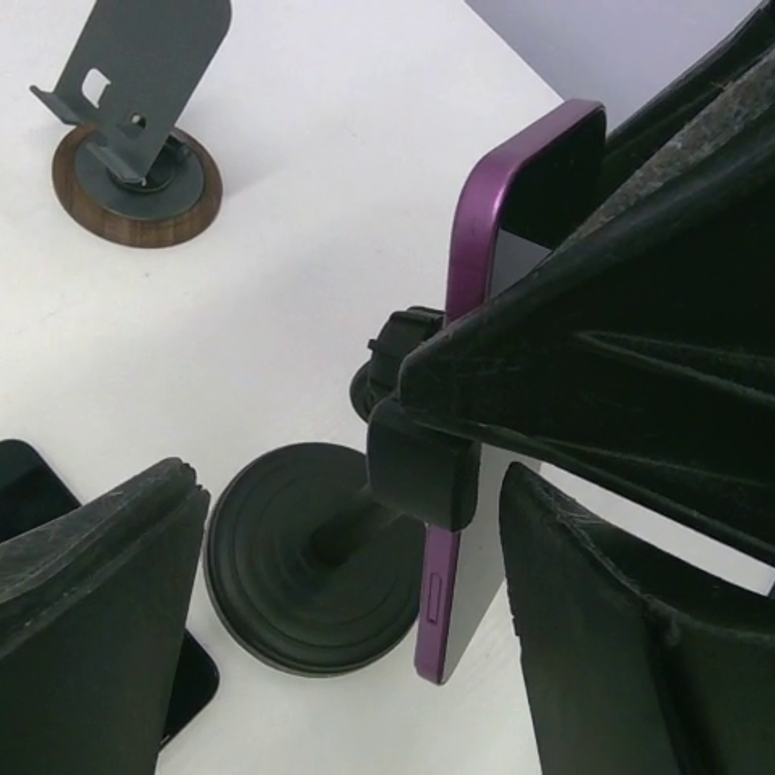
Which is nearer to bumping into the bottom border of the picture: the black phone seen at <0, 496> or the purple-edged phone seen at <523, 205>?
The black phone
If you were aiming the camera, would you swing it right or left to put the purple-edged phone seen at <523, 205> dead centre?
Right
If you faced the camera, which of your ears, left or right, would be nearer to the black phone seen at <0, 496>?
Right
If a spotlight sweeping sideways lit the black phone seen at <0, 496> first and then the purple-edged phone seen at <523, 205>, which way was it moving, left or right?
Right
